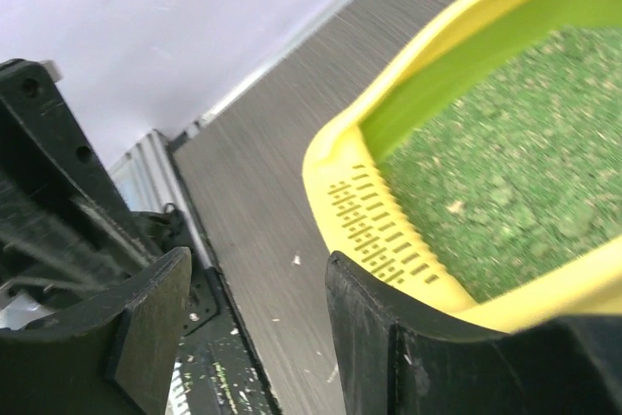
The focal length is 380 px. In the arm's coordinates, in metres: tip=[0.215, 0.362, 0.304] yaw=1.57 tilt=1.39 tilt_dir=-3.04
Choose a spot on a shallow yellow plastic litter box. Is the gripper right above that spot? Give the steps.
Shallow yellow plastic litter box: pixel (482, 30)
Going straight down, the gripper lands at: (394, 348)
Gap right in the picture ≈ 0.149 m
Gap up in the picture ≈ 0.278 m
Picture right, in the arm's axes = (cos(yaw), sin(yaw)) = (cos(1.57), sin(1.57)) = (0.001, 1.000)
Picture up, in the arm's axes = (-sin(yaw), cos(yaw)) = (-1.000, 0.001)
Move = gap right · picture right + gap up · picture up = 0.149 · (0.001, 1.000) + 0.278 · (-1.000, 0.001) = (-0.278, 0.149) m
Target = tip + move = (0.215, 0.362) + (-0.278, 0.149) = (-0.063, 0.511) m
Distance to move = √((-0.278)² + 0.149²) = 0.315 m
Lined up (within 0.02 m)? 0.315 ≥ 0.02, so no
